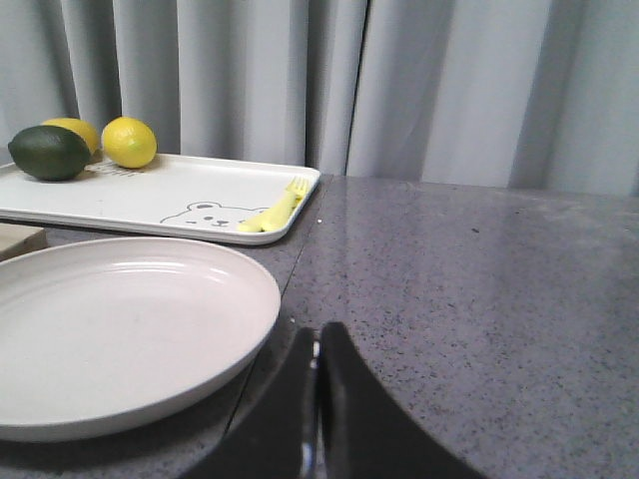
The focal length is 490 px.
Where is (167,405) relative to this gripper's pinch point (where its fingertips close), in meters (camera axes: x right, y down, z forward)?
(-0.067, 0.044, 0.096)

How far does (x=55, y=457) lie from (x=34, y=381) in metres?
0.056

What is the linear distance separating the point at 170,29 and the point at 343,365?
72.4cm

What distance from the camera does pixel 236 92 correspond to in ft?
2.351

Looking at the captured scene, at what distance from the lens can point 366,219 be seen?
528 mm

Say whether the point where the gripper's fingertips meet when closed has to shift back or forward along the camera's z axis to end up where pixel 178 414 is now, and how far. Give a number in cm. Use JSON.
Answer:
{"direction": "forward", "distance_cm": 12.4}

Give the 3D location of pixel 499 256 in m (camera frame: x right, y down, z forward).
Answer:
(0.166, 0.026, 0.447)

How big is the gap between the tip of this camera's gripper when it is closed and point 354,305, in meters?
0.236

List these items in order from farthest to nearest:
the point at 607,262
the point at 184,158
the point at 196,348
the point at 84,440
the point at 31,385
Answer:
the point at 184,158
the point at 607,262
the point at 196,348
the point at 31,385
the point at 84,440

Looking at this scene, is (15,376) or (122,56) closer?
(15,376)

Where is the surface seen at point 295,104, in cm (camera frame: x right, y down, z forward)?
(-3.0, -17.2, 68.6)

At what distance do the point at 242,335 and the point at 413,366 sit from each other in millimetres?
102

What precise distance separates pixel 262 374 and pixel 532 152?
1.806 ft

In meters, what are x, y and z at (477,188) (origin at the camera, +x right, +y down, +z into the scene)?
(0.219, -0.054, 0.669)

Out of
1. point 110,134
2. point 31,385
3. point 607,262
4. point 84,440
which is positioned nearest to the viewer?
point 84,440

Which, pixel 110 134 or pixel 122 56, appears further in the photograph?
pixel 122 56

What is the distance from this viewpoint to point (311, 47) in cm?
67.7

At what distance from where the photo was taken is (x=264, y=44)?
0.663 metres

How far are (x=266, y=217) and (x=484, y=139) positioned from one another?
355mm

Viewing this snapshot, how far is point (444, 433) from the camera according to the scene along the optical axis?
0.238 m

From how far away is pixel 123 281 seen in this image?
14.05 inches

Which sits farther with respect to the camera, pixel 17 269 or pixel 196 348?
pixel 17 269

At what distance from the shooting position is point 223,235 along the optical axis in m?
0.438

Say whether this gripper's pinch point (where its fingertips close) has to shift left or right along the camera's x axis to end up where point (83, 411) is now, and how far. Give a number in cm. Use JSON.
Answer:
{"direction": "left", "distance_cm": 11.4}

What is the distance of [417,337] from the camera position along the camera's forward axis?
31.5 cm

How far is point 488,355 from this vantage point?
0.986ft

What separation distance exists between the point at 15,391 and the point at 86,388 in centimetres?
3.3
